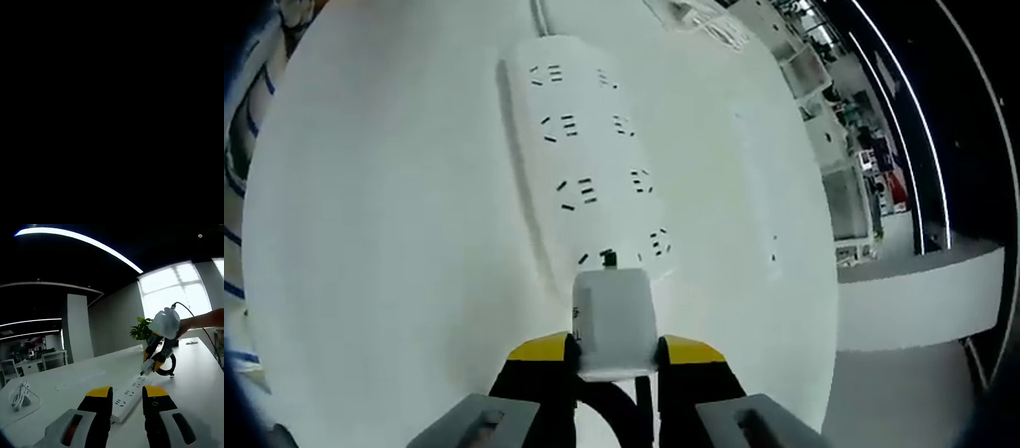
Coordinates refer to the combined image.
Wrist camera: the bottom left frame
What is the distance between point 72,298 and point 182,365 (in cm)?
318.4

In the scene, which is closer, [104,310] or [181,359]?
[181,359]

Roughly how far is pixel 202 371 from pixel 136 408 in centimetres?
28.4

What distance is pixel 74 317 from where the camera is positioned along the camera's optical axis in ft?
9.279

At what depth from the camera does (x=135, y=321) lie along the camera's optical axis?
2.657 metres

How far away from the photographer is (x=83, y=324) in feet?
9.912

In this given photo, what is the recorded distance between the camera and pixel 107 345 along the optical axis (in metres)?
3.462

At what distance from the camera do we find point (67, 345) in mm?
2846

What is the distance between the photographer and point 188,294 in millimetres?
1619

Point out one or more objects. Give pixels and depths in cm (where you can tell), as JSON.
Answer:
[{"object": "wide white desk", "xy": [196, 382], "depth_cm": 19.0}, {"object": "coiled white cable", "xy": [21, 396]}, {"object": "small green plant", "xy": [141, 329], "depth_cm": 97.4}]

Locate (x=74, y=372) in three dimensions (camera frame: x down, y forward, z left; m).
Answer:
(0.240, 0.601, 0.257)

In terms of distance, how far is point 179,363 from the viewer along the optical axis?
1.278 feet

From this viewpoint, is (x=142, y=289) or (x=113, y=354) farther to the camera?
(x=142, y=289)

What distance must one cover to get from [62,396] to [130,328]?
2654 mm

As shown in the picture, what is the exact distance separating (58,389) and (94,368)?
0.308 metres

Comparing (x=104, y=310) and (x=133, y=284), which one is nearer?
(x=133, y=284)

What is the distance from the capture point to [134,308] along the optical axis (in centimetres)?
266.1

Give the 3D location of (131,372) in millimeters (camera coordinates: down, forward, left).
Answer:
(176, 450, -92)
